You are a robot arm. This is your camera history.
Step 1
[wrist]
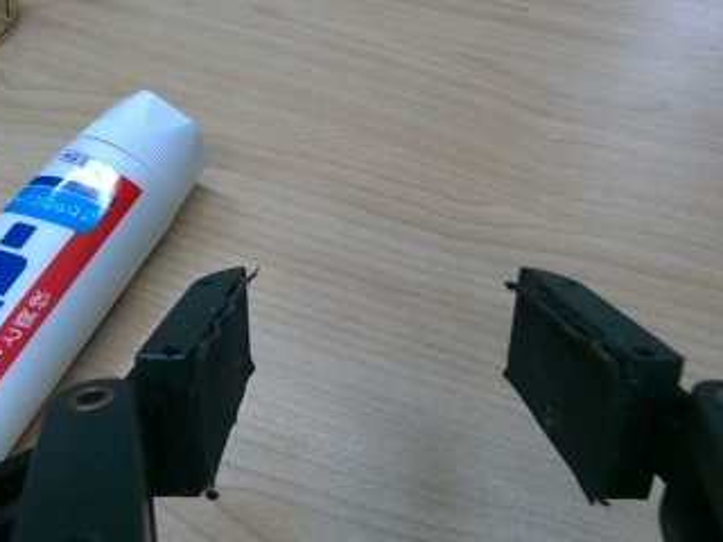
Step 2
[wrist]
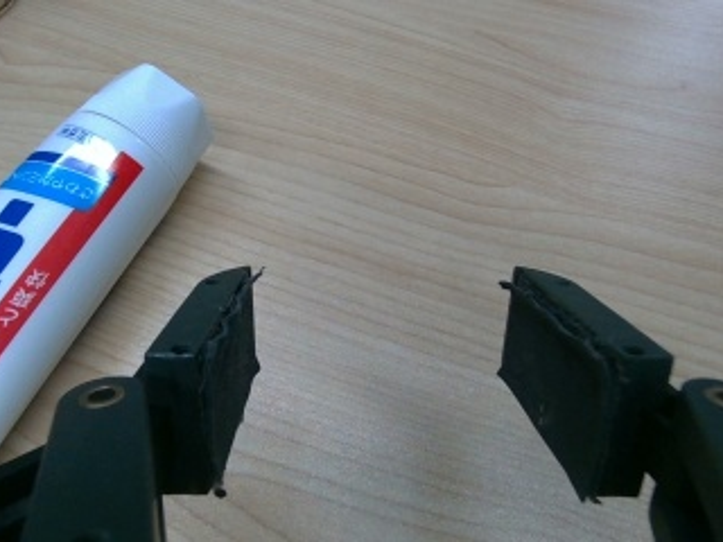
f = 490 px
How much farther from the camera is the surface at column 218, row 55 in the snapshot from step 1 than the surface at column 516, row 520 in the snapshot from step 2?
11.1 centimetres

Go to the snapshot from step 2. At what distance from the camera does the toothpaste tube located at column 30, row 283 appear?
12.1 centimetres

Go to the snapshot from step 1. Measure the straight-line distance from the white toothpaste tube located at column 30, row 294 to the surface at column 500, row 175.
16.9 centimetres

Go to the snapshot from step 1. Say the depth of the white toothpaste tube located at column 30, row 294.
12.5 centimetres

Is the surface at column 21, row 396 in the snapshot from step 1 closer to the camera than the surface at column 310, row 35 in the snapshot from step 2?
yes

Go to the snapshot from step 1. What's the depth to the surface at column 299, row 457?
13.6 centimetres

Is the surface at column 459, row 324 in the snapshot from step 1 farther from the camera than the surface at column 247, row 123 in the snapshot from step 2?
no

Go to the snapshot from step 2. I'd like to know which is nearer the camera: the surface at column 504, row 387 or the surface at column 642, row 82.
the surface at column 504, row 387

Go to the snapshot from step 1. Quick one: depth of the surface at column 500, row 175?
20.2 centimetres

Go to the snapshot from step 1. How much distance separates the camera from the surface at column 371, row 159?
20.3 centimetres

